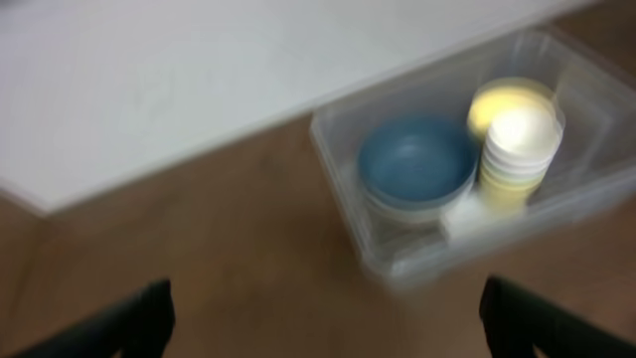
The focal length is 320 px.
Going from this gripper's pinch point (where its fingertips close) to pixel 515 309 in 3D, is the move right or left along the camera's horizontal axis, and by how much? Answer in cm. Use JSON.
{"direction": "right", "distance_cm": 4.6}

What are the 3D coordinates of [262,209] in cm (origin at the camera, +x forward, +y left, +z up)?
(59.3, 10.5, -5.4)

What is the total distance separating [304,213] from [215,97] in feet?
0.989

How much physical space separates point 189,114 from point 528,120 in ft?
1.955

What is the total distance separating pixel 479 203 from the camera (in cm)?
49.4

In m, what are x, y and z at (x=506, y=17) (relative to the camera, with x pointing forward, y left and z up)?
(0.684, -0.399, 0.348)

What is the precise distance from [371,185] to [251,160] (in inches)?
11.72

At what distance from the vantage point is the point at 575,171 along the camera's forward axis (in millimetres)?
487

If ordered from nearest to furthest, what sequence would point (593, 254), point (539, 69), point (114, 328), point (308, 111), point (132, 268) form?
point (114, 328), point (593, 254), point (539, 69), point (132, 268), point (308, 111)

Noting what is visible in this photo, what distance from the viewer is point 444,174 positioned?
48.5 centimetres

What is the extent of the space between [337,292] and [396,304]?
0.278 feet

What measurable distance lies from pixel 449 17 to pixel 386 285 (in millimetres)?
542

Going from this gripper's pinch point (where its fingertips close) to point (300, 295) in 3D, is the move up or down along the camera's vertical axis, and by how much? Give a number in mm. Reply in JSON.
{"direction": "down", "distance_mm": 140}

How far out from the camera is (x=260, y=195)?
61.2cm

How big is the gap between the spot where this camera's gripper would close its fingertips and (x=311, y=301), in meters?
0.406

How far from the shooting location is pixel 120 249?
623mm

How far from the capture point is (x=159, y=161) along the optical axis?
0.735 m

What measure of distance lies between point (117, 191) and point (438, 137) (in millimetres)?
681

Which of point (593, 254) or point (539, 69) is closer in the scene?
point (593, 254)

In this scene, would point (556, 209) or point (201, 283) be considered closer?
point (556, 209)

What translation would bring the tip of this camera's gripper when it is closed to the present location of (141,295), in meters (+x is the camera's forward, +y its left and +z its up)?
(-0.015, 0.044, 0.005)

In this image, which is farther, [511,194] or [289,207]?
[289,207]

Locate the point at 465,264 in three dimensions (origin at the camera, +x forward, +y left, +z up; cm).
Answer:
(45.1, -20.4, -11.8)

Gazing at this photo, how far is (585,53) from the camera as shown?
0.614m

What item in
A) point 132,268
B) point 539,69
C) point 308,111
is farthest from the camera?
point 308,111

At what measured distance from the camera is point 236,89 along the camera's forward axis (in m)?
0.648

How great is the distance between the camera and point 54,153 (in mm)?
650
